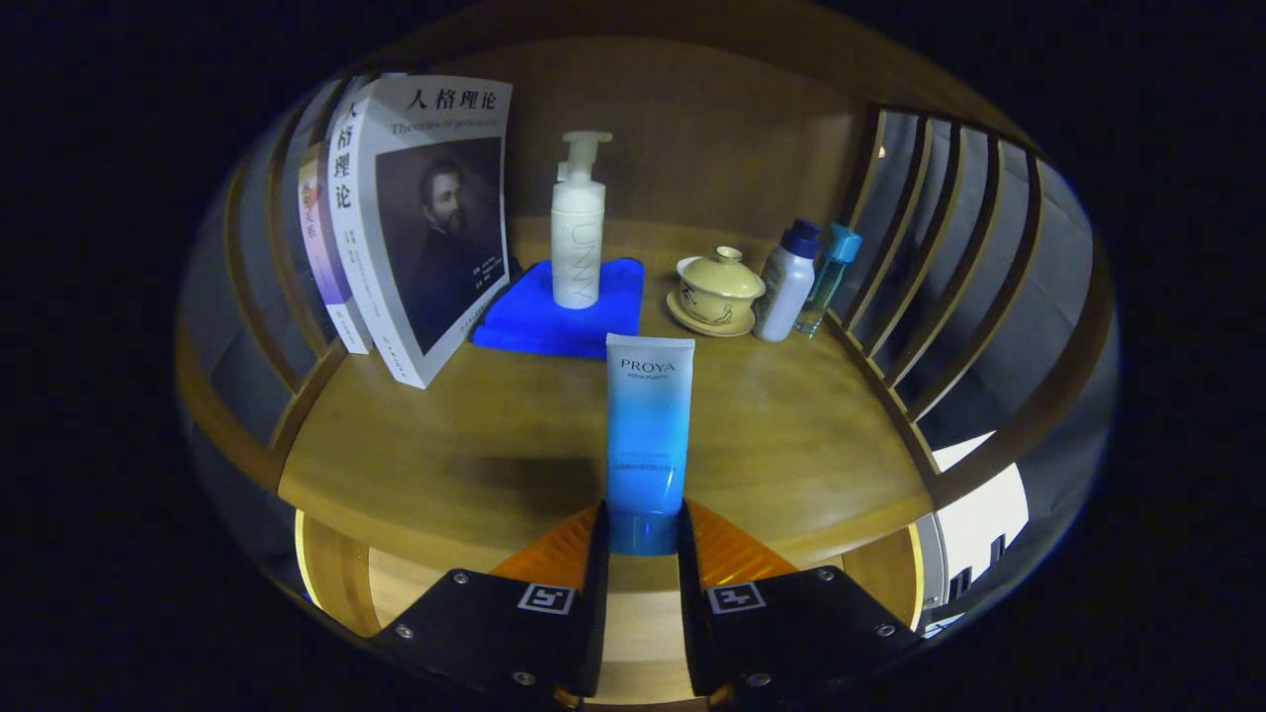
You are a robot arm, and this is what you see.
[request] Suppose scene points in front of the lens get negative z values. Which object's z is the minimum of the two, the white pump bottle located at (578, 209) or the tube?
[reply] the white pump bottle
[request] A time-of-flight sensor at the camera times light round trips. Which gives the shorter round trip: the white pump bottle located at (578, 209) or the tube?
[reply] the tube
